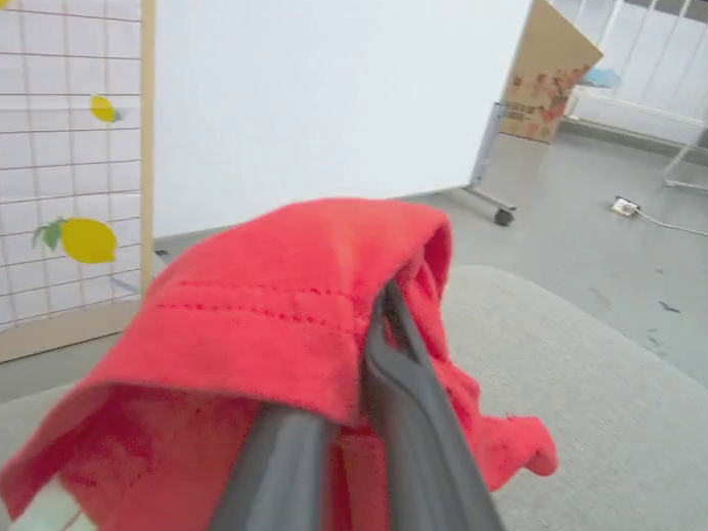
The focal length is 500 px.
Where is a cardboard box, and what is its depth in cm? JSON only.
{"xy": [561, 54], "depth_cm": 263.0}
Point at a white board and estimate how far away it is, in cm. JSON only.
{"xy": [342, 6], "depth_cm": 105.6}
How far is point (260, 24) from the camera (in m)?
0.966
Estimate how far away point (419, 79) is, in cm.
130.6
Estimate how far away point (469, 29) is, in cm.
132.0
